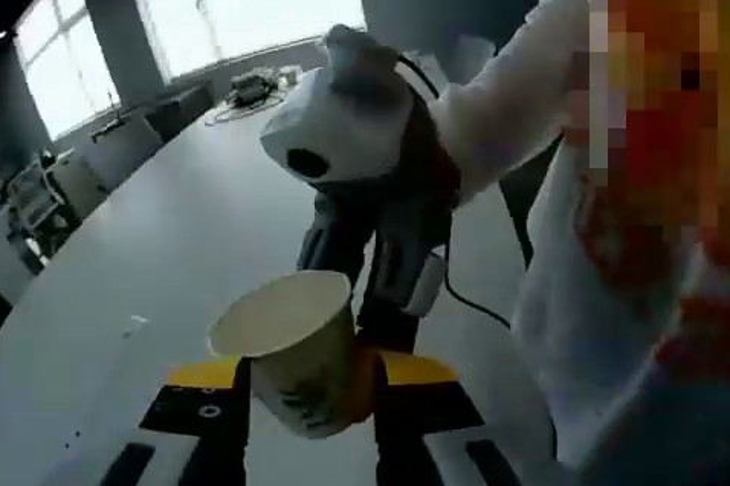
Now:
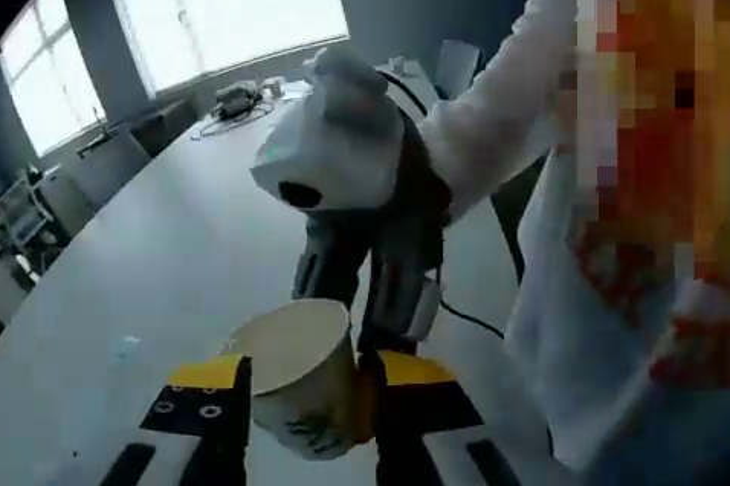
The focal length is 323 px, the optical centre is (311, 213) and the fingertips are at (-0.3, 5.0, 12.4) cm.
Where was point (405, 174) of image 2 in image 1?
[409, 148]
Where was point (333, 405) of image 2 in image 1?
[329, 380]
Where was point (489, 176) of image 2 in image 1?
[499, 161]
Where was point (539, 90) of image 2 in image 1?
[551, 77]
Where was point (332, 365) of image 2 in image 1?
[330, 336]
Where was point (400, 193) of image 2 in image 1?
[404, 166]
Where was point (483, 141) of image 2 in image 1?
[493, 126]
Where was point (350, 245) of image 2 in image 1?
[353, 222]
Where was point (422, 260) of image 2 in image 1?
[424, 244]
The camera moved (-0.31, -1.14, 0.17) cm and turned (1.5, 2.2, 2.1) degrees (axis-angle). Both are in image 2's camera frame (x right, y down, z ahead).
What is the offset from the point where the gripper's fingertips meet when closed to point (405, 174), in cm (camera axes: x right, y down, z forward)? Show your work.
Match in image 1: (409, 148)
Lens distortion: too large to triangulate
Depth by eye ≈ 15.6 cm
Right of the camera ≈ 4.7 cm
Down from the camera ≈ -1.9 cm
From the fingertips = (right, down, depth) - fingertips = (4.7, -1.9, 15.6) - (-0.3, 5.0, 12.4) = (5.0, -6.9, 3.2) cm
Would closing now pinch that exact spot? no
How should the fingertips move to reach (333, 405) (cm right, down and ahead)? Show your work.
Match in image 1: (329, 380)
Lens distortion: too large to triangulate
Depth by eye ≈ 13.0 cm
Right of the camera ≈ 1.0 cm
Down from the camera ≈ 8.9 cm
From the fingertips = (right, down, depth) - fingertips = (1.0, 8.9, 13.0) - (-0.3, 5.0, 12.4) = (1.3, 3.9, 0.6) cm
Would closing now pinch that exact spot? no
